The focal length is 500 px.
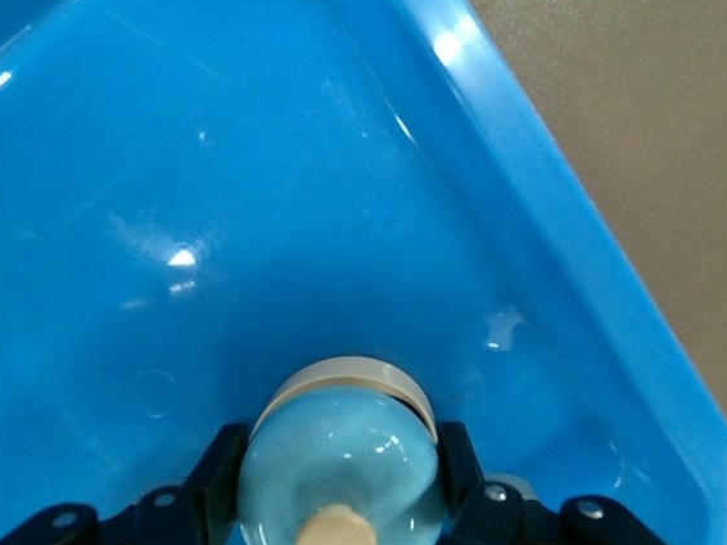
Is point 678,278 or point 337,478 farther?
point 678,278

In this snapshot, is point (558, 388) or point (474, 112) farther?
point (558, 388)

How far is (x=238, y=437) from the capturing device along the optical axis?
147 millimetres

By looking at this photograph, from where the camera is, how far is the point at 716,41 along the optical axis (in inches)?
5.36

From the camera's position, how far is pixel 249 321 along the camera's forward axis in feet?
0.507

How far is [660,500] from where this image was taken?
137mm

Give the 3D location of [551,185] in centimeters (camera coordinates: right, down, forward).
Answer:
(4.4, -2.0, 11.5)

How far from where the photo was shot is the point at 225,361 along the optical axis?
0.515 feet

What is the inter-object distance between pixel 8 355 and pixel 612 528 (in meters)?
0.176

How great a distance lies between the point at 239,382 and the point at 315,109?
0.087 m

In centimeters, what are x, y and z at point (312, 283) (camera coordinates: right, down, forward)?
(-1.5, 0.3, 15.1)

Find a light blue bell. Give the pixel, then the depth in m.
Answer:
(343, 471), 0.120 m

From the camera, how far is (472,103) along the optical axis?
0.113 m

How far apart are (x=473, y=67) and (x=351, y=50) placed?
4.3cm

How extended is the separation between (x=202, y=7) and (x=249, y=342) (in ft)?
0.325

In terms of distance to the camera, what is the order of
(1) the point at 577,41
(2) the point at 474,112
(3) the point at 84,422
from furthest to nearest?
(3) the point at 84,422, (1) the point at 577,41, (2) the point at 474,112

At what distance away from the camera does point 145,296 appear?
6.10 inches

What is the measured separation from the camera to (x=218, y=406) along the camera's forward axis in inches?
6.28
